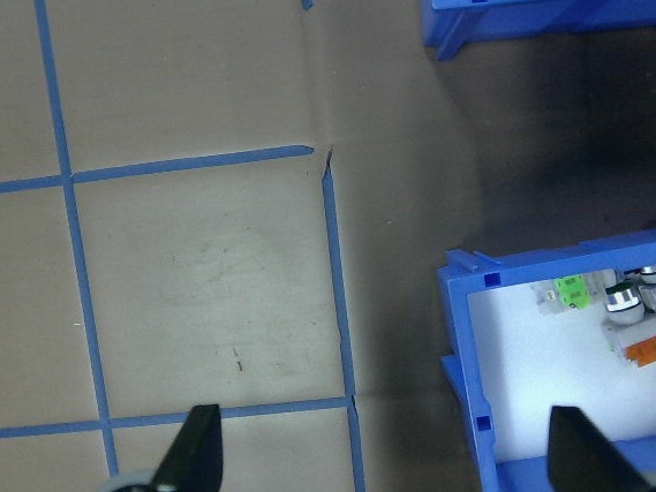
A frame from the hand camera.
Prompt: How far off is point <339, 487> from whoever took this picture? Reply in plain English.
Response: It's 50.9 centimetres away.

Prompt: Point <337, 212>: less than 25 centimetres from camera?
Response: no

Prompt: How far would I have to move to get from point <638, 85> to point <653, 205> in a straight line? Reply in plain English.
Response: Estimated: 10.5 centimetres.

